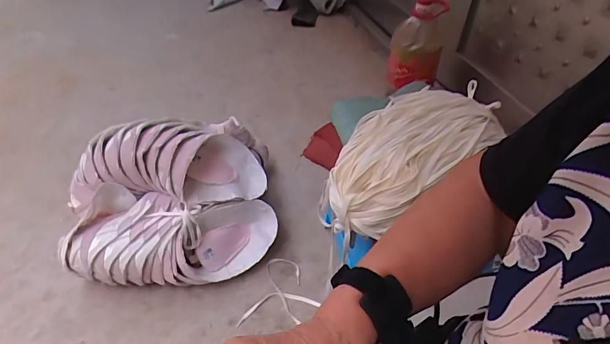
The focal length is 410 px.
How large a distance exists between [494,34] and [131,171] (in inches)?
39.46

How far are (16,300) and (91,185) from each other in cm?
28.7

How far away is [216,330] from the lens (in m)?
0.798

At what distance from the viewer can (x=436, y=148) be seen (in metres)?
0.655

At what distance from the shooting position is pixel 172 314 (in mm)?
846

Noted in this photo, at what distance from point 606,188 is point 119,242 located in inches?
30.68

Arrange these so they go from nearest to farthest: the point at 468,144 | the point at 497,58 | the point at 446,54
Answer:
the point at 468,144
the point at 497,58
the point at 446,54

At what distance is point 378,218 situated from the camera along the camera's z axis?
2.027ft

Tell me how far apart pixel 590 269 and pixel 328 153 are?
680 millimetres

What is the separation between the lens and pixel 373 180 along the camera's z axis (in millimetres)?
634

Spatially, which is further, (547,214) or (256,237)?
(256,237)

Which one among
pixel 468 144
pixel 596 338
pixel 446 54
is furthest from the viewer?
pixel 446 54

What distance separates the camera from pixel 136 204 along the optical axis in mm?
857

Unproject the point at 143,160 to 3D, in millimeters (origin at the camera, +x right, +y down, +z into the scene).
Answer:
(-323, -23, 825)

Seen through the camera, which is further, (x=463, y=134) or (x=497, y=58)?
(x=497, y=58)

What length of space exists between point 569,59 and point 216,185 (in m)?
0.853

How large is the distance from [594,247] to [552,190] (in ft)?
0.140

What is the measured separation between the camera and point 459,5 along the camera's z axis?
1173 millimetres

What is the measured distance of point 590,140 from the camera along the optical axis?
0.745 feet

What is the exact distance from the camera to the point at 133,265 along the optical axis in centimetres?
80.0

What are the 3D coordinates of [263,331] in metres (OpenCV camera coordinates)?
(-0.082, 0.315, 0.816)

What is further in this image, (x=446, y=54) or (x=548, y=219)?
(x=446, y=54)

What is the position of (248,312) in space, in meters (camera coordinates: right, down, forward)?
(-0.116, 0.287, 0.846)
